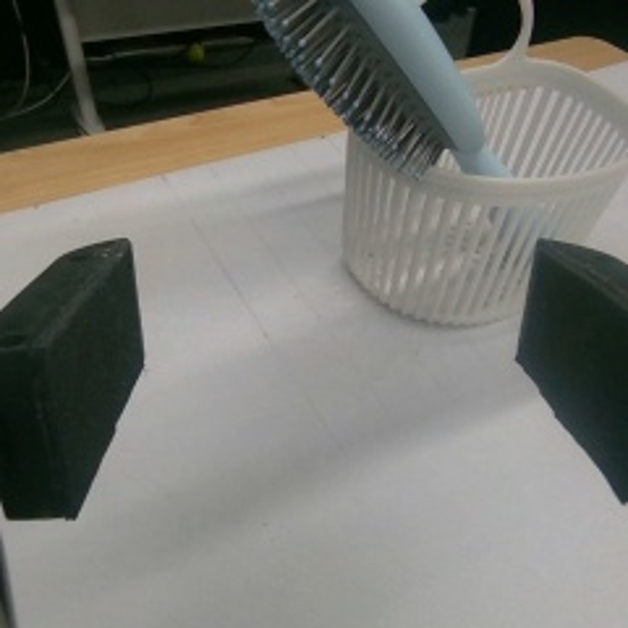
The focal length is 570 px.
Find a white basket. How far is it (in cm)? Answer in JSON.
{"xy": [443, 228], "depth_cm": 24.3}
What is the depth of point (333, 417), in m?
0.253
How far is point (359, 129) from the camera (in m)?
0.207
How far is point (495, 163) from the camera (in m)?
0.238
